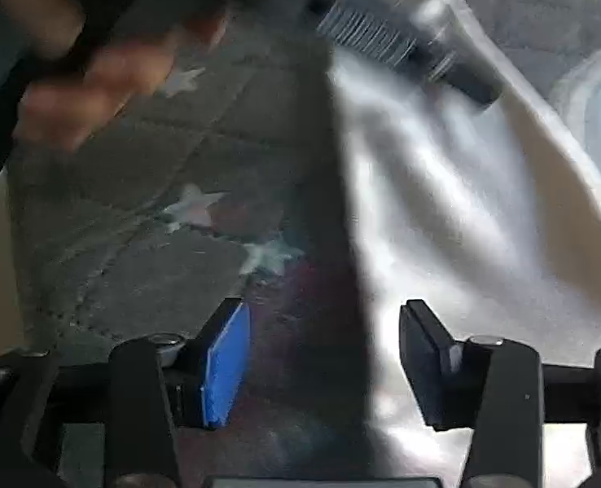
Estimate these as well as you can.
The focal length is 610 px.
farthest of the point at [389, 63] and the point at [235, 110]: The point at [235, 110].
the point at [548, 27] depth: 305 millimetres.
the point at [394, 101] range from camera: 260 millimetres.
